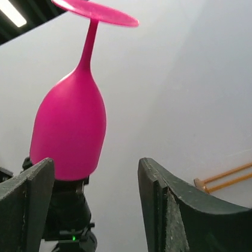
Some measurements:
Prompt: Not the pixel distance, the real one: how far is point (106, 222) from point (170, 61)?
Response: roughly 52.2 centimetres

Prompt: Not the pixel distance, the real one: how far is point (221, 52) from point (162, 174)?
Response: roughly 69.4 centimetres

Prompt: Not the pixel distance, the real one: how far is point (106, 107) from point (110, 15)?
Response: roughly 52.6 centimetres

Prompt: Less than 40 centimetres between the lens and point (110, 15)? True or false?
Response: true

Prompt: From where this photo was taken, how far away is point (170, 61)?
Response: Close to 71.5 centimetres.

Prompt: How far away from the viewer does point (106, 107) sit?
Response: Roughly 71.9 centimetres from the viewpoint.

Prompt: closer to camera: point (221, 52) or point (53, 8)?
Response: It's point (221, 52).

